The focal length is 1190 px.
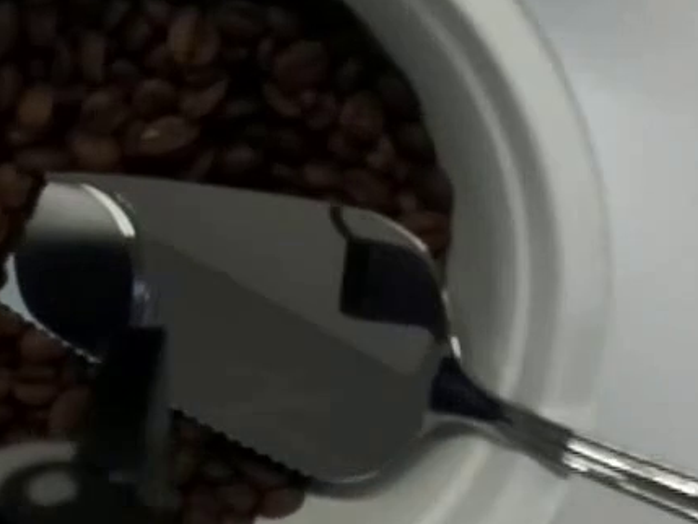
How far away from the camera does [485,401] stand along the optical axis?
0.193m

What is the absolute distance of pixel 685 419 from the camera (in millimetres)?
248

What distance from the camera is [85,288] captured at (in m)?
0.167

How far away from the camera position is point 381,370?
0.182 m

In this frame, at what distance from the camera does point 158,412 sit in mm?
140

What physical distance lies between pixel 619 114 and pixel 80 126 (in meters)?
0.101

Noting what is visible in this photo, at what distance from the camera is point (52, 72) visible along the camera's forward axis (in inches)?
8.26

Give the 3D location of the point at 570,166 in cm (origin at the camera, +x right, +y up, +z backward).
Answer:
(3.2, 1.4, -17.7)

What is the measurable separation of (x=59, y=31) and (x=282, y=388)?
0.078 metres

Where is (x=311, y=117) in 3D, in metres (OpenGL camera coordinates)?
(-0.007, 0.026, -0.211)

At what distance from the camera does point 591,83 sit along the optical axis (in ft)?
0.752

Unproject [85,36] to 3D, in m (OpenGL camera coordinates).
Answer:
(-0.047, 0.040, -0.207)

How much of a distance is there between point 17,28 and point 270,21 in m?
0.045

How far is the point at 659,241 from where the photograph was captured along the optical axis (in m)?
0.238

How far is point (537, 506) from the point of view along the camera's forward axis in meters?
0.203
